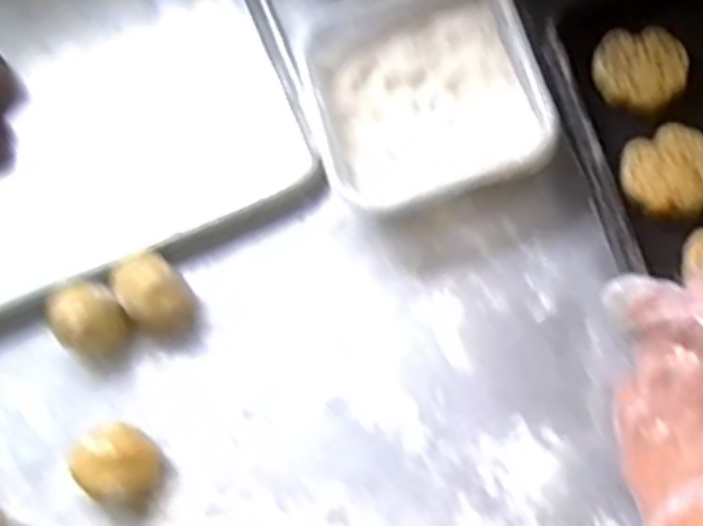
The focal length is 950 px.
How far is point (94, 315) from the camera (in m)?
0.619
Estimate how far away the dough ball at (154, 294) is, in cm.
65.2
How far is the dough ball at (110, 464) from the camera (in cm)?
60.8
